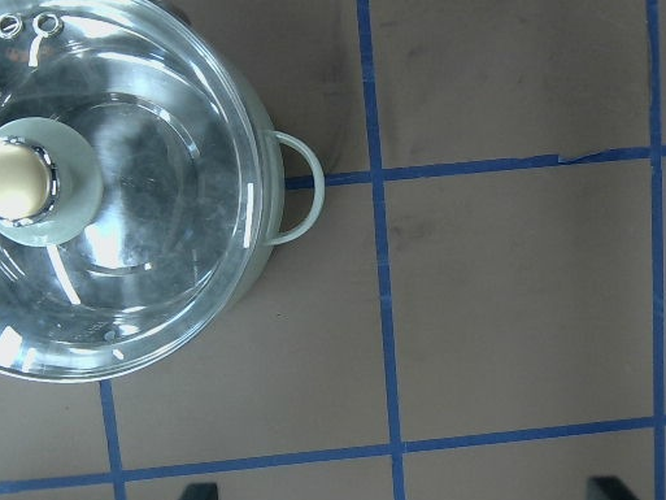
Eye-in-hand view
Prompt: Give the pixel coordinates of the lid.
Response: 131,218

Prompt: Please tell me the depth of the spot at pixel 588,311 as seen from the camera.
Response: About 20.2 inches.

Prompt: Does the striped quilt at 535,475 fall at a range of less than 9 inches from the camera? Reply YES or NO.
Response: Not in this picture.

